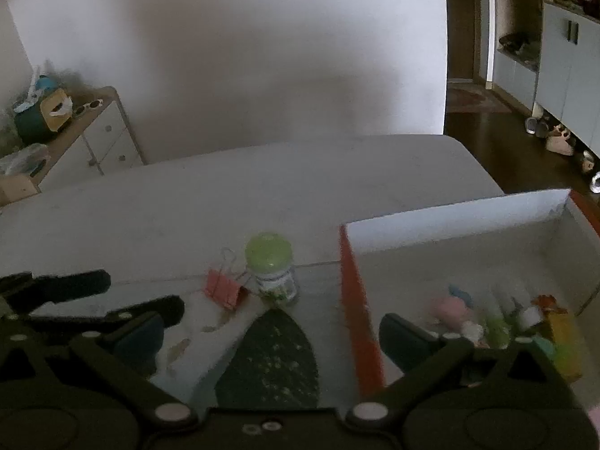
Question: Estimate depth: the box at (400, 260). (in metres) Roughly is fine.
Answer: 0.32 metres

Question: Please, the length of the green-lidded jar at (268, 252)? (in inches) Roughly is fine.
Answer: 3 inches

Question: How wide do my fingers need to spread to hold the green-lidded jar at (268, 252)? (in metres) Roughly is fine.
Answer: 0.04 metres

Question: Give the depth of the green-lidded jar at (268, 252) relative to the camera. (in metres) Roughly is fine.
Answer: 0.31 metres

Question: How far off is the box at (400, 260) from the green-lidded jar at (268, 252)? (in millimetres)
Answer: 132 millimetres

